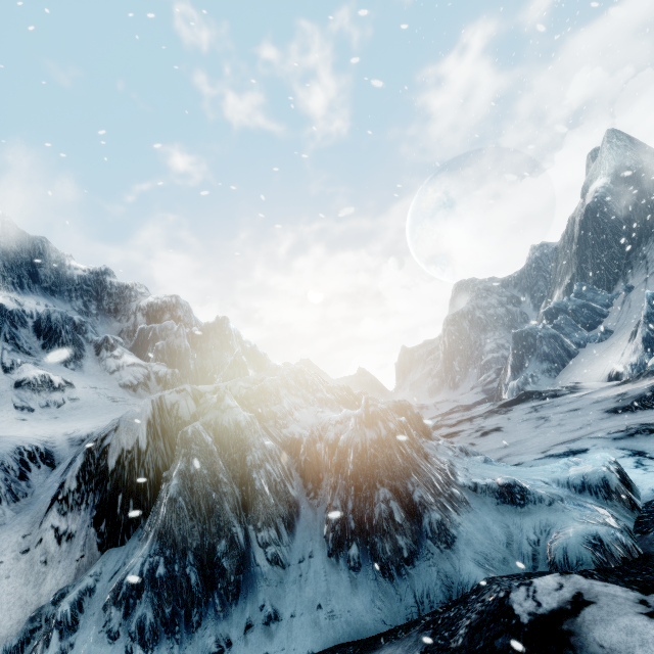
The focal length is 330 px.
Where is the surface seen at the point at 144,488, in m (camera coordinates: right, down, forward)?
(-3.73, 3.31, 6.68)

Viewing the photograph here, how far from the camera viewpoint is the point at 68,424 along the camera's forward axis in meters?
12.8

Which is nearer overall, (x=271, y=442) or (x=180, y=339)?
(x=271, y=442)

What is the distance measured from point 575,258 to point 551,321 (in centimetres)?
1243

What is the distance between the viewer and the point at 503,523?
5637 mm

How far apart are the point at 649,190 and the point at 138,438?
203 feet

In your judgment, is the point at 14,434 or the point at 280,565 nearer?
the point at 280,565

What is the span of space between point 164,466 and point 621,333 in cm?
4016

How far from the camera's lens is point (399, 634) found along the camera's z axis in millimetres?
3861

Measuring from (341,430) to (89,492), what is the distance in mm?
5503

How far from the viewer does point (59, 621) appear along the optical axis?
4.91 metres

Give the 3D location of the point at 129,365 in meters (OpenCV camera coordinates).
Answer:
(-12.60, 2.44, 20.84)

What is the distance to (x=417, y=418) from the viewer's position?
1109cm

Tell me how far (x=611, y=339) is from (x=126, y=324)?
45374 mm

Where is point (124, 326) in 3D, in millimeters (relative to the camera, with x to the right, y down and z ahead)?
(-17088, -43, 27547)

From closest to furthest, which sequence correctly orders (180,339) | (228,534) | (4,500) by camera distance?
(228,534) < (4,500) < (180,339)

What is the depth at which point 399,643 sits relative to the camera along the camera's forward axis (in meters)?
3.52

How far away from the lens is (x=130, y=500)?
6.55m

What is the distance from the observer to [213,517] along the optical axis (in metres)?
6.04

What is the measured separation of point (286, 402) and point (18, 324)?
21.1m

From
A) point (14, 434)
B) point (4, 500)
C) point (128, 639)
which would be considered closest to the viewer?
point (128, 639)

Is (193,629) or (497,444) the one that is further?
(497,444)

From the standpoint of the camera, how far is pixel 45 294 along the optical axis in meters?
26.9
